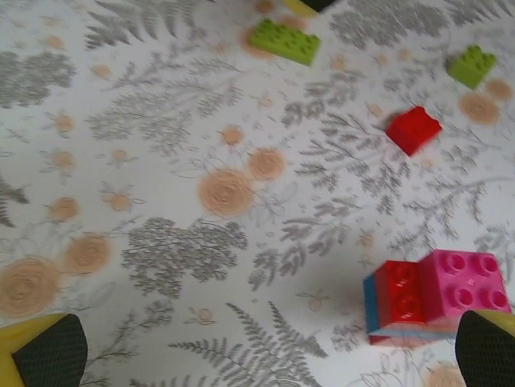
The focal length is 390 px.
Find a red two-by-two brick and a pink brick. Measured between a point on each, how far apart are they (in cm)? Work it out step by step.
Red two-by-two brick: at (412, 129), depth ≈ 32.6 cm
Pink brick: at (461, 282), depth ≈ 17.8 cm
Gap across the image ≈ 10.0 cm
Depth gap = 32.6 - 17.8 = 14.8 cm
Distance = √(gap across the image² + depth gap²) = √(10.0² + 14.8²) = 17.9 cm
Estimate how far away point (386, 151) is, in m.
0.334
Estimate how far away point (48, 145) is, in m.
0.300
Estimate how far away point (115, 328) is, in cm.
24.1
